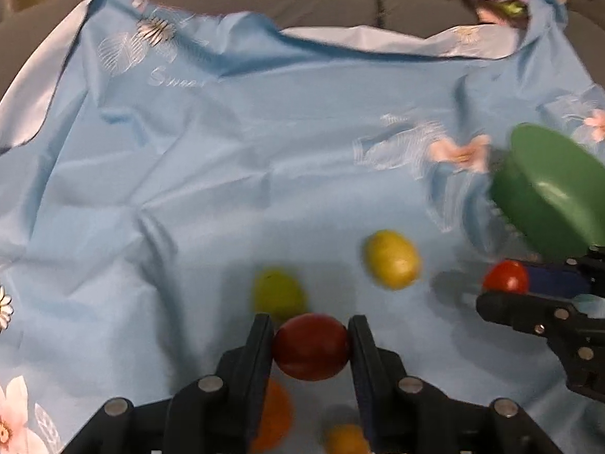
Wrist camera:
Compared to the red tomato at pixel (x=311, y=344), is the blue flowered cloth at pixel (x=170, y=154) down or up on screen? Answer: up
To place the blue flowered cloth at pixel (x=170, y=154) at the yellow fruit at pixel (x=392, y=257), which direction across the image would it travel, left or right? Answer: right
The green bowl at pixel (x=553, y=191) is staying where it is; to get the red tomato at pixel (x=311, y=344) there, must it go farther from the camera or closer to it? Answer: farther
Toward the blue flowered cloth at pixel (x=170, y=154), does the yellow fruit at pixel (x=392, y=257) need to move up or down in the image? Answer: up
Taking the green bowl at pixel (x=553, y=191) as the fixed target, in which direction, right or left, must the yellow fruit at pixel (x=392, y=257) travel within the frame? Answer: right
